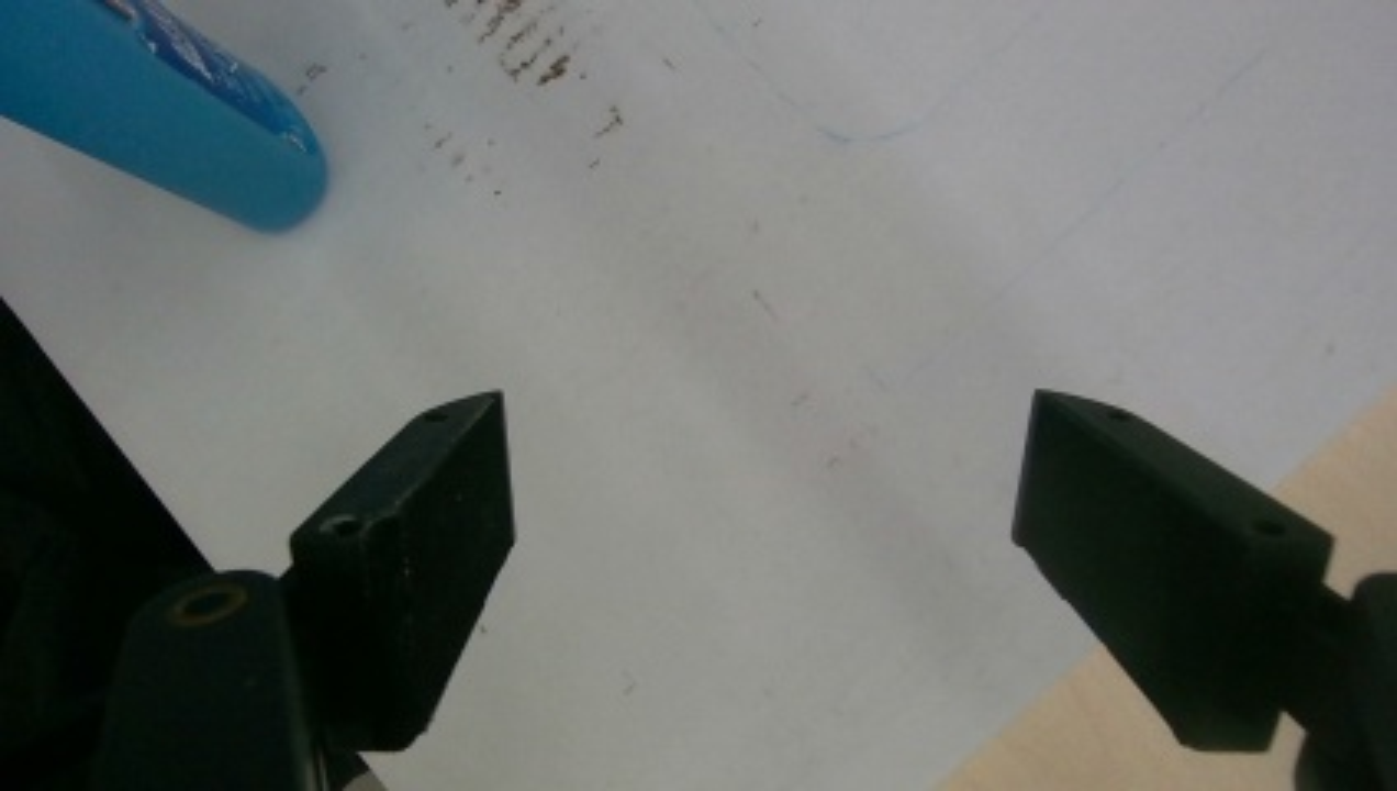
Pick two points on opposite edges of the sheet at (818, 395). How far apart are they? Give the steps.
Real size ≈ 51.2 cm
Opposite edges: (84, 395), (1372, 395)
Size in the image = 1372 - 84 = 1288 px
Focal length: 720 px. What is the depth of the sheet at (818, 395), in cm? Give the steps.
Depth = focal length * real size / size in the image = 720 * 51.2 / 1288 = 28.6 cm
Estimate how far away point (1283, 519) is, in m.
0.067
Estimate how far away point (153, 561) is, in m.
0.444
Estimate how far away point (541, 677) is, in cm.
27.9
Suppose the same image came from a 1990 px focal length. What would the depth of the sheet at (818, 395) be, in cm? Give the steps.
Depth = focal length * real size / size in the image = 1990 * 51.2 / 1288 = 79.1 cm
